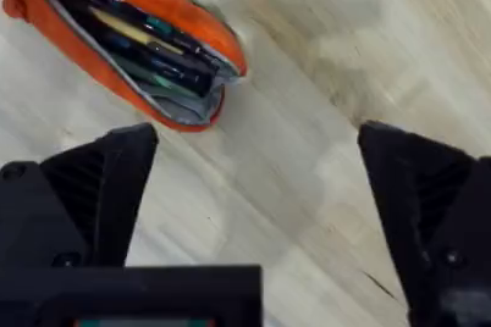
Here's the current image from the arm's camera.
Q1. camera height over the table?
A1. 445 mm.

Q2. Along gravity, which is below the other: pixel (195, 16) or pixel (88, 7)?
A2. Pixel (88, 7).

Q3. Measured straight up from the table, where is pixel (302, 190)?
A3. 0 mm.

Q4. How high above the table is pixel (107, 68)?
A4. 85 mm.

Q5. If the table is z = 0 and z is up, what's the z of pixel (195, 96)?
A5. 34 mm.

